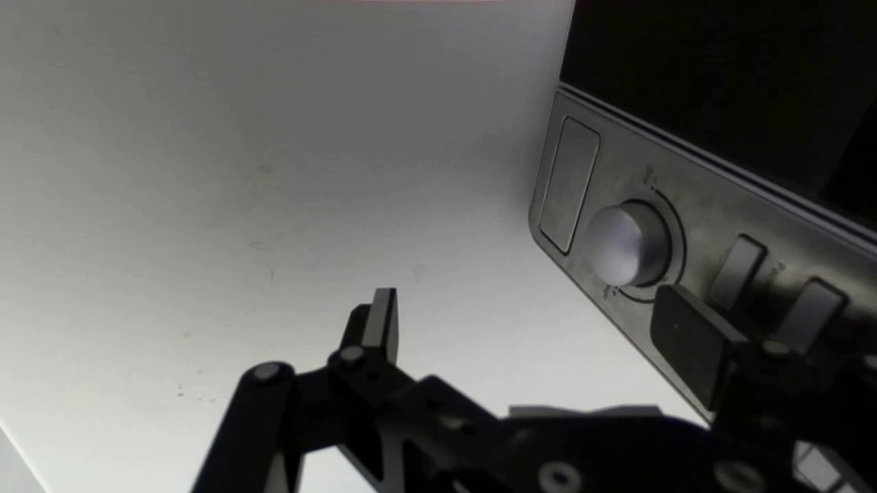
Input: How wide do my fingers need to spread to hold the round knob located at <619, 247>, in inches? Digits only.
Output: 1.2
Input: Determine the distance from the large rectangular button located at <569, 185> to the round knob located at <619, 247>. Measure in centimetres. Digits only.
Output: 5.1
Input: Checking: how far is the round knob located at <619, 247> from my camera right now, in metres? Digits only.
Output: 0.170
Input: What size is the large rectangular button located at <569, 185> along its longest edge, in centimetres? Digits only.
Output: 5.8
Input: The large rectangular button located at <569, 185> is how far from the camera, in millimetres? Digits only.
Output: 212
